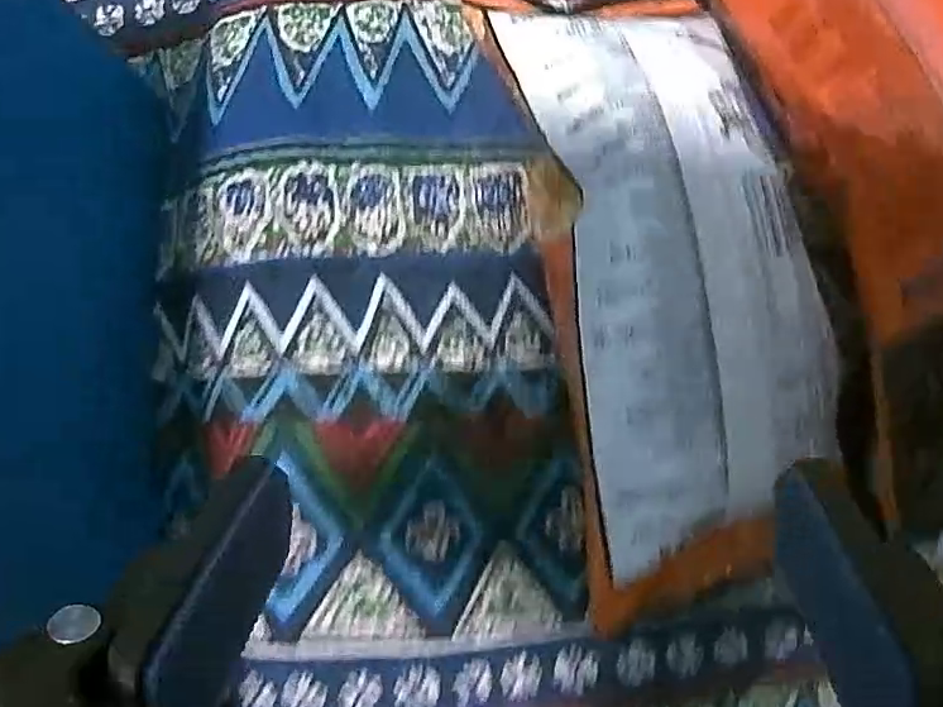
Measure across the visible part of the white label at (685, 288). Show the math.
Physical size ≈ 12.1 cm
Opposite edges: (627, 20), (736, 519)
Size in pixels = sqrt((736 - 627)^2 + (519 - 20)^2) = 511 px
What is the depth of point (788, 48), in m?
0.19
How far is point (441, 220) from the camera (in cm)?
20.9
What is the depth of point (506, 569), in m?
0.19
